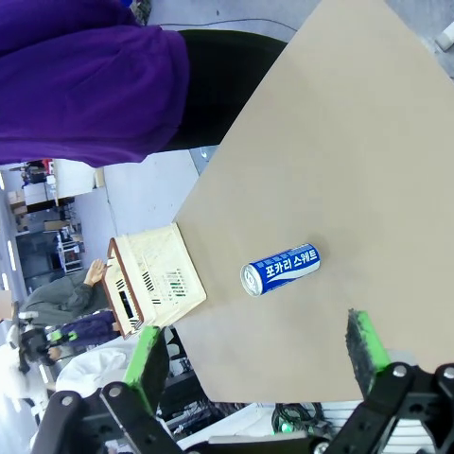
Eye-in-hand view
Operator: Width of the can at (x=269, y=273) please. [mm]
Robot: About 49 mm, judging by the image.
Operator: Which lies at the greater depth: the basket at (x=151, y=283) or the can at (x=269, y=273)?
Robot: The basket is farther.
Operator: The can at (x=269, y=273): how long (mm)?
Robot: I'd say 140 mm.
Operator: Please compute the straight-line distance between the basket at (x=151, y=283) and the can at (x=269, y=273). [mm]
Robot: Somewhere around 502 mm.
